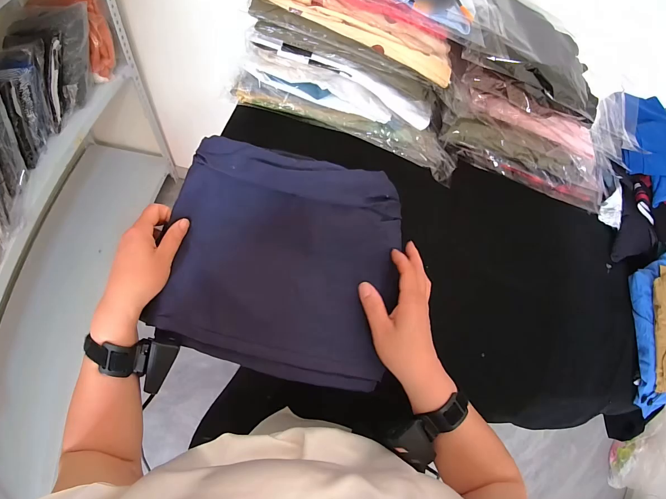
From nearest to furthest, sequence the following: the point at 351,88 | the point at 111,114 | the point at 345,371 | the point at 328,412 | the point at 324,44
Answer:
the point at 345,371 → the point at 324,44 → the point at 351,88 → the point at 328,412 → the point at 111,114

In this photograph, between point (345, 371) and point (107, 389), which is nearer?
point (107, 389)

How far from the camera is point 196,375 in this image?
977mm

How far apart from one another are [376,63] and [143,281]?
40.0cm

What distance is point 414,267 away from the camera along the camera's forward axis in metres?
0.396

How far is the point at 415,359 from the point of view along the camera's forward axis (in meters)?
0.348

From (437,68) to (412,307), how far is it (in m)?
0.304

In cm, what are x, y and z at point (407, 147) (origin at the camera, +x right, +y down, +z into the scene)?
(11.7, -15.3, 50.0)

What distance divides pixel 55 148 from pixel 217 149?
0.529 meters

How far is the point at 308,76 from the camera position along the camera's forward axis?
1.465 ft

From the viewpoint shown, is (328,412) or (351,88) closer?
(351,88)

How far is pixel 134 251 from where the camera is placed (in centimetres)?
31.0

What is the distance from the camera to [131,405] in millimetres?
291

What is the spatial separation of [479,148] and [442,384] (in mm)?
369

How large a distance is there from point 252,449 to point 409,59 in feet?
1.629

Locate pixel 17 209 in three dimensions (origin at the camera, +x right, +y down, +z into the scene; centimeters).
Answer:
(-59.7, -7.2, 44.7)

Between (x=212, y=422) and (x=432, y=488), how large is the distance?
398 mm

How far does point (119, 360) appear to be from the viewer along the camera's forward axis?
0.282 metres

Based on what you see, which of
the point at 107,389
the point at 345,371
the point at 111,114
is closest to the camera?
the point at 107,389

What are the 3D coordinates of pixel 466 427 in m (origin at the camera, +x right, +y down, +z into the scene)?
(0.155, 0.195, 0.325)

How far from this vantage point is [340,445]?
33.2cm

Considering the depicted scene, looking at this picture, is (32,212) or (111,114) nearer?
(32,212)

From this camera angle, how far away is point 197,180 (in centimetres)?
36.2
